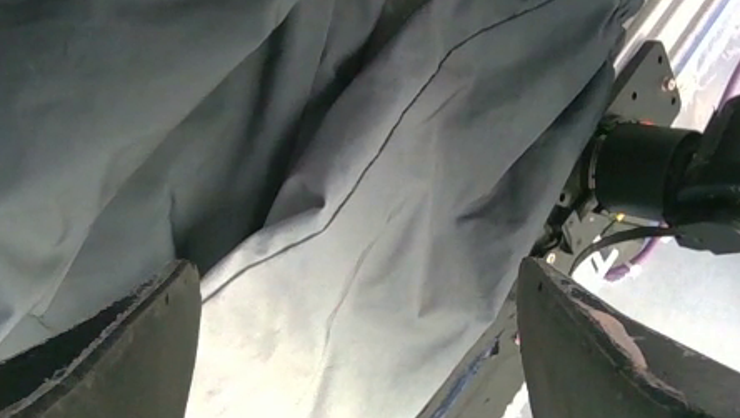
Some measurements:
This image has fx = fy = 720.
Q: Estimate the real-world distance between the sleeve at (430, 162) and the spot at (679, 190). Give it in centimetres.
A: 16.4 centimetres
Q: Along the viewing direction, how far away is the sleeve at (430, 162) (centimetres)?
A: 35.9 centimetres
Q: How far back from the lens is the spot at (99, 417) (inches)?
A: 3.6 inches
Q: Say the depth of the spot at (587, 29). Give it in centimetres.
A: 38.8 centimetres
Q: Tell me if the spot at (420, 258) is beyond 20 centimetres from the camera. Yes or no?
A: yes
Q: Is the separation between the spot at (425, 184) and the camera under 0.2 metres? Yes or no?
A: no
